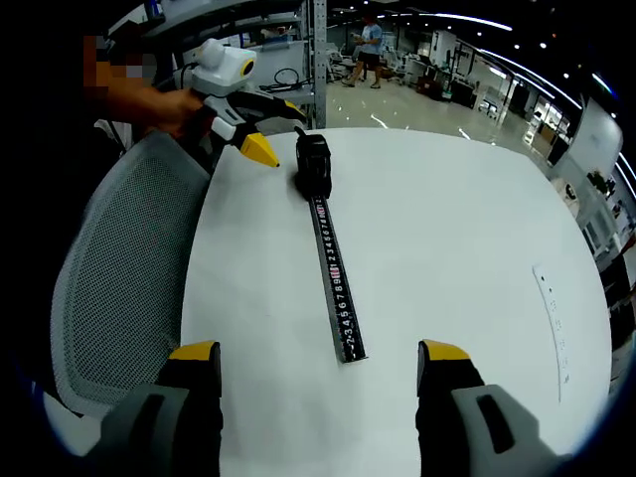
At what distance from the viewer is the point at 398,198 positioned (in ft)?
1.058

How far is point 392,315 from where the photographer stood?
0.725 ft

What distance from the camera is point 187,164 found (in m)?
0.319

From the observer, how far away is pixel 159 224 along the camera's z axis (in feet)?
0.816

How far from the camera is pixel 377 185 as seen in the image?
13.33 inches

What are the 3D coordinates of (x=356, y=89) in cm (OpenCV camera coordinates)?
(64.2, -281.7, 298.5)

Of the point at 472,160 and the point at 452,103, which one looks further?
the point at 452,103

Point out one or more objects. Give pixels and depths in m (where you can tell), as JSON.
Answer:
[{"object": "mesh chair", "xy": [119, 269]}, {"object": "case", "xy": [313, 165], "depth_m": 0.273}]

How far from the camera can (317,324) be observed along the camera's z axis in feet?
0.716

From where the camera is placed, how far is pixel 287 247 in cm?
27.2

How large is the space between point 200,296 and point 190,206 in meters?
0.180

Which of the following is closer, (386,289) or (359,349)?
(359,349)

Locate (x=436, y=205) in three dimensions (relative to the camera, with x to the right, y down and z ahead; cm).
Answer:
(19.9, -7.0, 31.6)

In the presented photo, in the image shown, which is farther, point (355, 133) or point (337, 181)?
point (355, 133)

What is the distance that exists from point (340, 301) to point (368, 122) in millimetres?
2513

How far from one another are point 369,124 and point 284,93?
5.531ft

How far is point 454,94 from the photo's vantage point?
2.899 m

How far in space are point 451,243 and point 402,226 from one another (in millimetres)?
83
